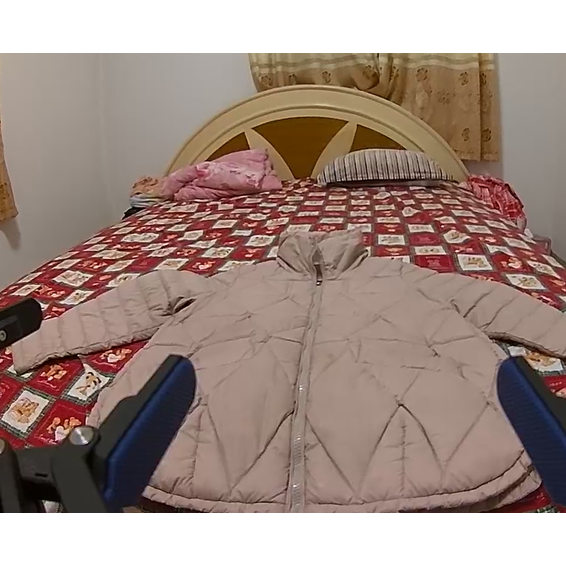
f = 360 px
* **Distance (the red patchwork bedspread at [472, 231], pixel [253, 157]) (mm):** 1255
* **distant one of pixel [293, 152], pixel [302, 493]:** pixel [293, 152]
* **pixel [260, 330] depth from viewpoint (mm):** 505
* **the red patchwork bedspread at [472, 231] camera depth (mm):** 923
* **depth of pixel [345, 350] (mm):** 445
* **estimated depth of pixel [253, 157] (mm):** 1830
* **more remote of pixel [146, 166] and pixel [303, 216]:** pixel [146, 166]
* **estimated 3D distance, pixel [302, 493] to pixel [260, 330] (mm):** 264
